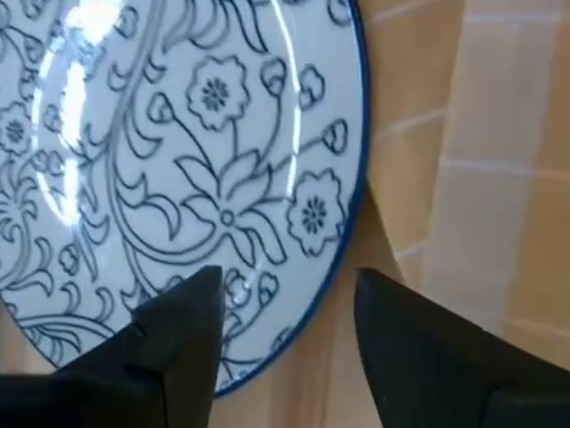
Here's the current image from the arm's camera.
> What distance is the surface at (349, 349) from the camera at?
15.5 cm.
> What depth does the camera see the surface at (165, 203) at?
18.4 cm.
> Depth check: is the surface at (339, 339) in front of the surface at (193, 309) from the camera's point of view? Answer yes or no.
No.
> The surface at (79, 66) — depth?
20.6 cm.
> Give the 3D distance separating the surface at (165, 203) and the surface at (444, 48).
11.3 cm.
> Distance from camera: which is greater, the surface at (444, 48) or the surface at (356, 359)?
The surface at (356, 359).
